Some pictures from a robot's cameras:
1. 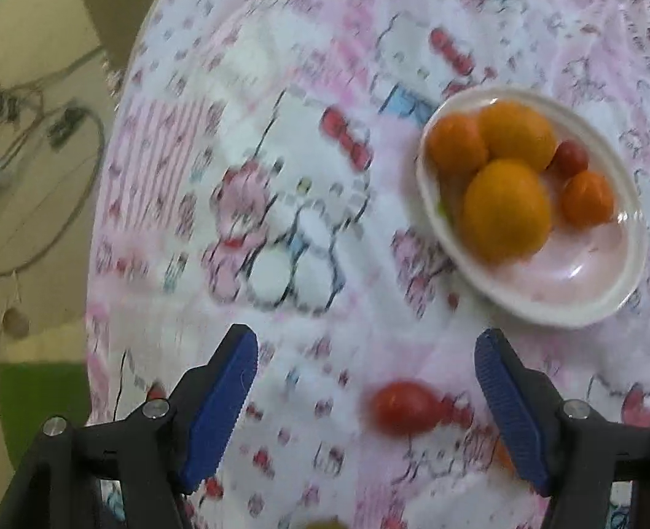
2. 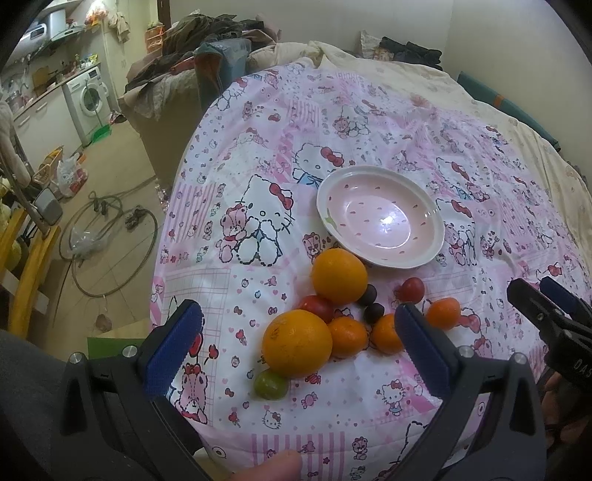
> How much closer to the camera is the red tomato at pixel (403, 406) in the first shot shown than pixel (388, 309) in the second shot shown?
6.1 cm
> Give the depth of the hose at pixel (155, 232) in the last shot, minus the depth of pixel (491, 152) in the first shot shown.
64.1 cm
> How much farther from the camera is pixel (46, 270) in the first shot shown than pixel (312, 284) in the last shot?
45.3 cm
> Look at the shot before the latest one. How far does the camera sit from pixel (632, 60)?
31.4 cm
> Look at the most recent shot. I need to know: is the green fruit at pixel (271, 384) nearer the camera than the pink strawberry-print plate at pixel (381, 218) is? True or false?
True
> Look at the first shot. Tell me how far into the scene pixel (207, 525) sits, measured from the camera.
16.1 cm
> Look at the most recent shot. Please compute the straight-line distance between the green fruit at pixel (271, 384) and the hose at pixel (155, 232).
94.3 cm
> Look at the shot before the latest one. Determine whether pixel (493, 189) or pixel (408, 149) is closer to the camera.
Pixel (493, 189)
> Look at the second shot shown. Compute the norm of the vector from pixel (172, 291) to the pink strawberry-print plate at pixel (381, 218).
31.2 cm
